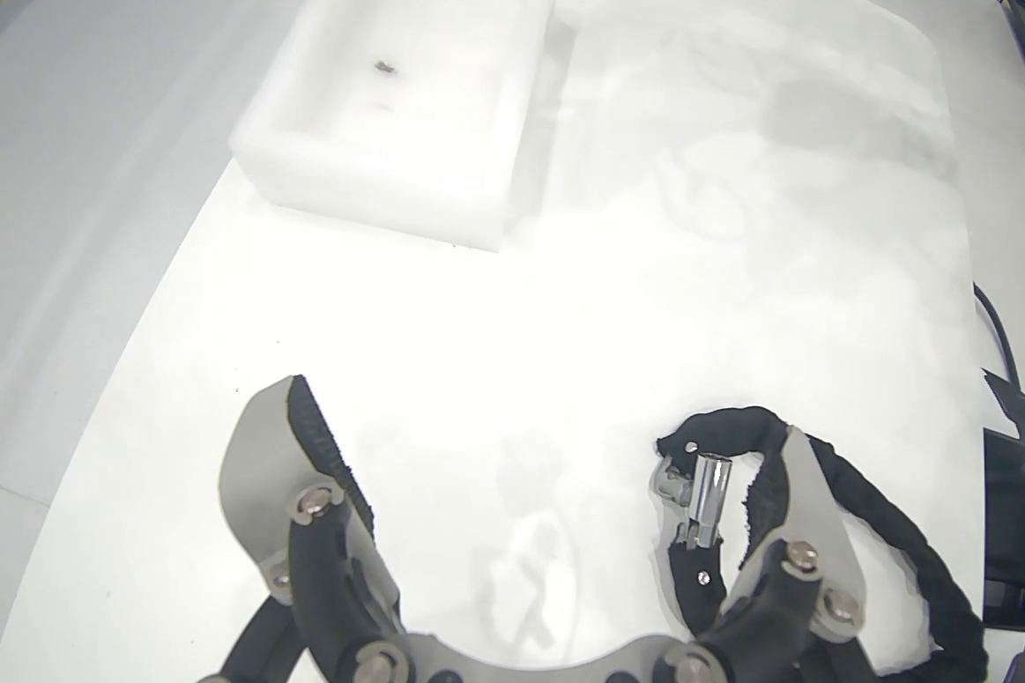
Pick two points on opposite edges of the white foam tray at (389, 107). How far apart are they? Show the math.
Actual size ~ 15.8 cm
Opposite edges: (281, 46), (528, 102)
Apparent size = sqrt((528 - 281)**2 + (102 - 46)**2) = 253 px
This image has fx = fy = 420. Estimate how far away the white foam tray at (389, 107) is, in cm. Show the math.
Distance = focal length * actual size / apparent size = 420 * 15.8 / 253 = 26.2 cm
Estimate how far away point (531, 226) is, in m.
0.295
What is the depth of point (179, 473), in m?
0.220
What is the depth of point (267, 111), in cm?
23.4
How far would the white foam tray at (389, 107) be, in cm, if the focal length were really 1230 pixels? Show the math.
Distance = focal length * actual size / apparent size = 1230 * 15.8 / 253 = 76.8 cm
